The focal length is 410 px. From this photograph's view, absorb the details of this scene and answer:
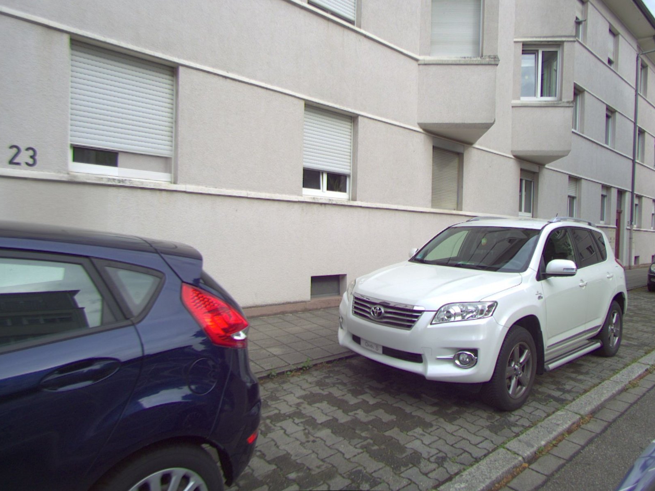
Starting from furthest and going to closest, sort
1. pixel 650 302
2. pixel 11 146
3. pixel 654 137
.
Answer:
1. pixel 654 137
2. pixel 650 302
3. pixel 11 146

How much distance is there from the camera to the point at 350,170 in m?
7.51

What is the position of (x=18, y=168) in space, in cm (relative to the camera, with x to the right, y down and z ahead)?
(-327, -79, 440)

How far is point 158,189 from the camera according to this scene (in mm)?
5248

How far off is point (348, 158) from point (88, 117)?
4124 mm

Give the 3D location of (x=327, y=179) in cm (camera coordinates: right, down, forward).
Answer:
(1, -122, 776)

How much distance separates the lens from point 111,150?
16.6 ft

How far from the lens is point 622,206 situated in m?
17.6

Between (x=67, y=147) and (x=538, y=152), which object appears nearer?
(x=67, y=147)

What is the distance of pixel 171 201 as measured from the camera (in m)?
5.39

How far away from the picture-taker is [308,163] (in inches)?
271

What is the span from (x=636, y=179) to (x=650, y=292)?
938 centimetres

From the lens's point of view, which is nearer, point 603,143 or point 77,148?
point 77,148

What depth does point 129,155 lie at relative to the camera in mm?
5582

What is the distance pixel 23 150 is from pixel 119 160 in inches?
38.8

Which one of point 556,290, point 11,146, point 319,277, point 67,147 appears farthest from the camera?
point 319,277

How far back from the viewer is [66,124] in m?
4.65

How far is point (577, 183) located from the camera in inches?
552

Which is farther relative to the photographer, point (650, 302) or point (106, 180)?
point (650, 302)

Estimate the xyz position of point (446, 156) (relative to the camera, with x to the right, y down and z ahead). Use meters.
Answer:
(2.72, -1.96, 9.20)

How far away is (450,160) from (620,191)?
40.6ft

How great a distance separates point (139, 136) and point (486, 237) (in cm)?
449

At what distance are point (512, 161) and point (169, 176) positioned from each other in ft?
29.6
